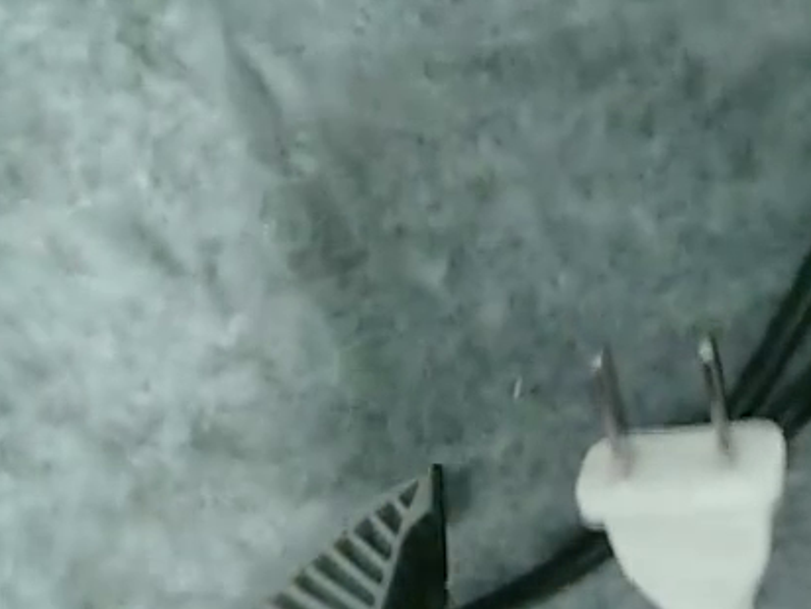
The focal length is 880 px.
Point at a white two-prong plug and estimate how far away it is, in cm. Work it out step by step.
Location: (684, 499)
Edge pixels: (581, 514), (771, 532)
Apparent span = √((771 − 581)² + (532 − 514)²) = 191 px
True span ≈ 2.3 cm
Distance = focal length × true span / apparent span = 880 × 2.3 / 191 = 10.6 cm
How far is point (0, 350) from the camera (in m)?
0.115
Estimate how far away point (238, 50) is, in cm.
10.5
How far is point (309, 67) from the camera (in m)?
0.106
